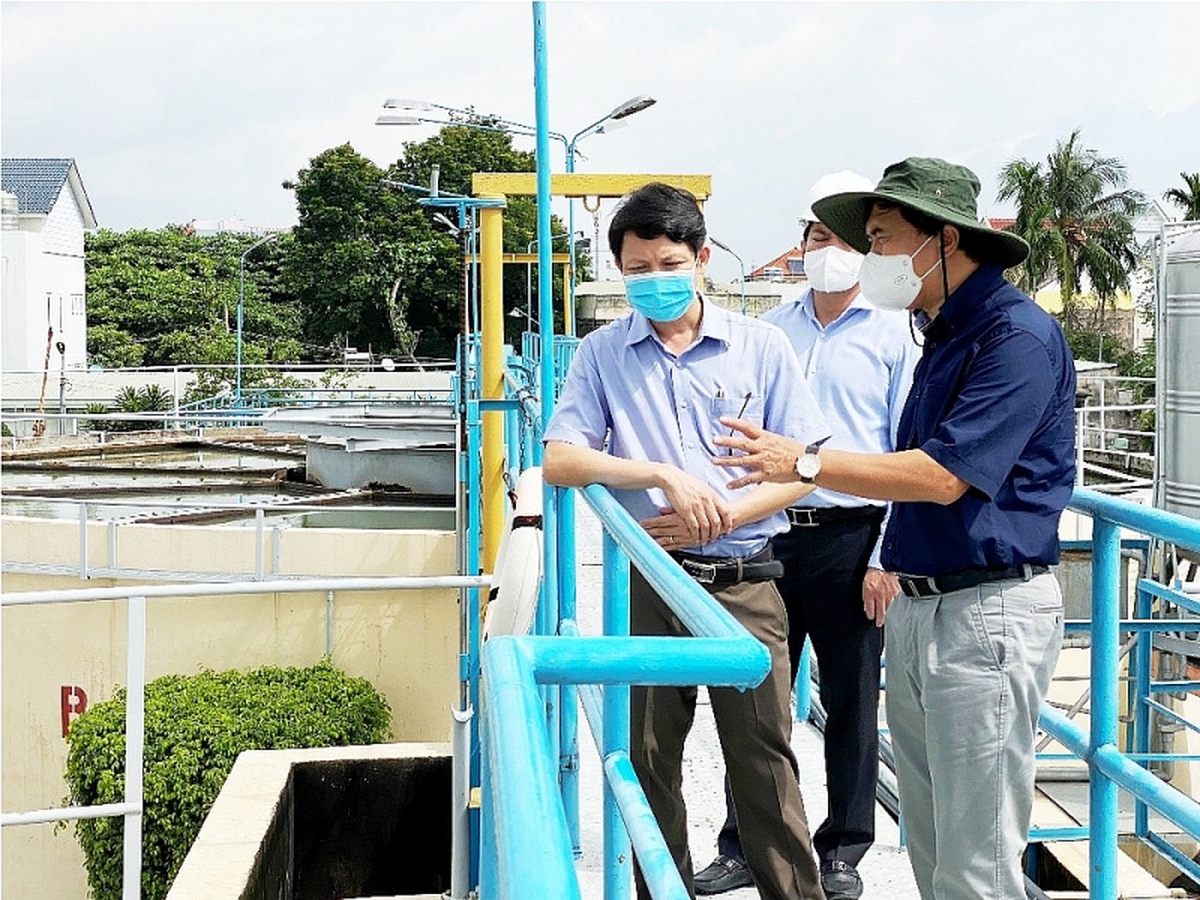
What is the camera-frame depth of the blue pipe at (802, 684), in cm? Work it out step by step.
Edges: (806, 637), (803, 722)
Actual size across the view: about 32.3 cm
Size in the image = sqrt((806 - 803)^2 + (722 - 637)^2) = 85 px
Focal length: about 1390 px
Distance = focal length * actual size / size in the image = 1390 * 32.3 / 85 = 528.2 cm
